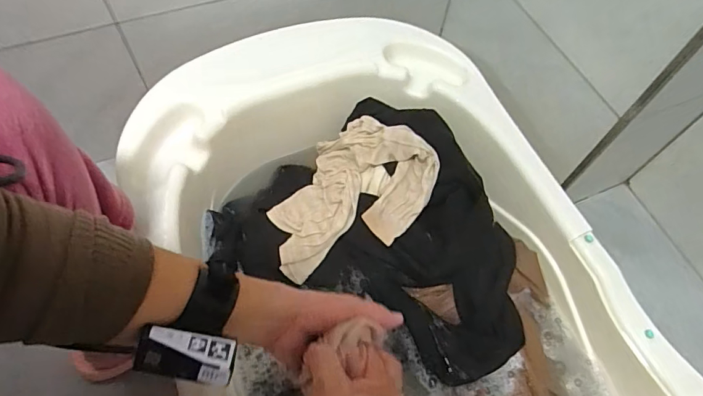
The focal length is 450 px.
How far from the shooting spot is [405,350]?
0.581 meters

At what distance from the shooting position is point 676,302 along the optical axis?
2.532 feet

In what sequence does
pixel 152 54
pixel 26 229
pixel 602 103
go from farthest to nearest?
pixel 152 54 → pixel 602 103 → pixel 26 229

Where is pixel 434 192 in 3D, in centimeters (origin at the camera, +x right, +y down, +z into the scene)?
(11.1, -0.8, 60.7)

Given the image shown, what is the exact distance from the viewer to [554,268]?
61.1 cm

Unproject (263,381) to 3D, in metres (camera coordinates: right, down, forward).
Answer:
(-0.107, 0.222, 0.548)

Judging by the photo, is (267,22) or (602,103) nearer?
(602,103)

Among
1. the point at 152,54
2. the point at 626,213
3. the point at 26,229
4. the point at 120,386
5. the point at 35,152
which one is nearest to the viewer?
the point at 26,229

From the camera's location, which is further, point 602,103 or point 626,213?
point 626,213

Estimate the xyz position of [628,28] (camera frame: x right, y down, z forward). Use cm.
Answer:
(32.5, -19.8, 53.0)

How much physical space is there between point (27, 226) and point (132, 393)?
1.788ft

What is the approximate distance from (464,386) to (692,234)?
506 millimetres

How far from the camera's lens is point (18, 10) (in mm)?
566

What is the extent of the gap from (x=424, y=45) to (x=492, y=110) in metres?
0.144

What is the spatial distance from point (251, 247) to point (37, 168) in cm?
31.3

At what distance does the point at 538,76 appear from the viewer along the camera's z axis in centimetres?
68.5

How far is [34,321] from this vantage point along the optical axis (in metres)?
0.300

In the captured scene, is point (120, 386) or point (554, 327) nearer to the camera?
point (554, 327)

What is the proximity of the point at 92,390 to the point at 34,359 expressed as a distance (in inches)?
3.82

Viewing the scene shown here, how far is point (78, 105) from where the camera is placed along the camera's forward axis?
2.268 ft

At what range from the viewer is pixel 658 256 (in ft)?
2.599

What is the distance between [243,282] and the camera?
1.325 ft

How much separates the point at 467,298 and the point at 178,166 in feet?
1.343
